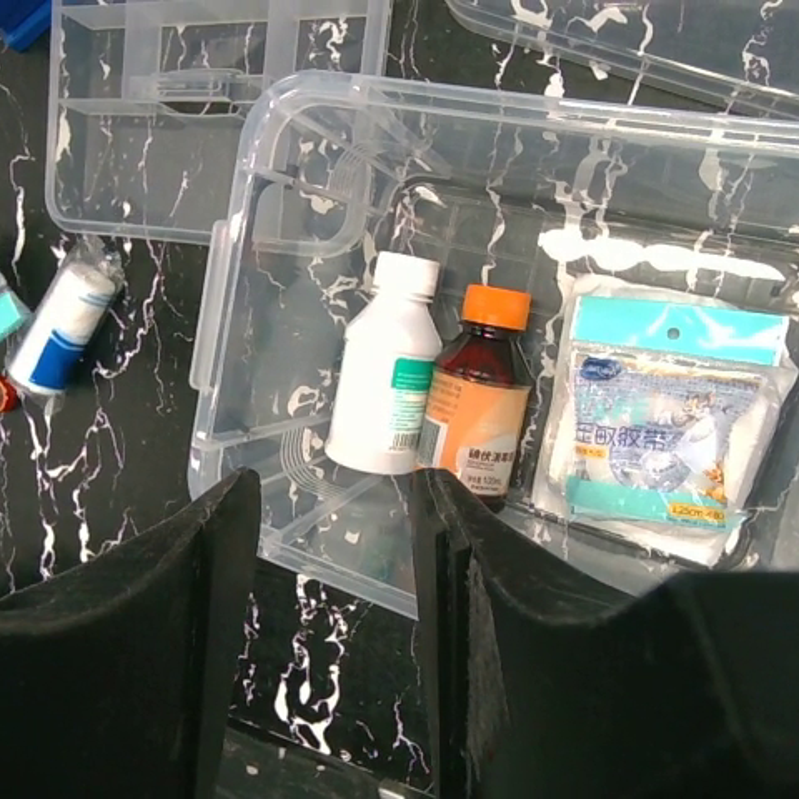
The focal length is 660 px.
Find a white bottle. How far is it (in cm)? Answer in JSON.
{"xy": [387, 357], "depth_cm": 29.1}
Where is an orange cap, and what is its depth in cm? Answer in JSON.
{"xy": [496, 307], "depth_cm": 27.7}
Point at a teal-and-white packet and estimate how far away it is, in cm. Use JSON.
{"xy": [669, 418], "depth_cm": 26.1}
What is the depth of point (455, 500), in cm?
11.9
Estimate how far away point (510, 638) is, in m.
0.064
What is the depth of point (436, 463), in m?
0.287
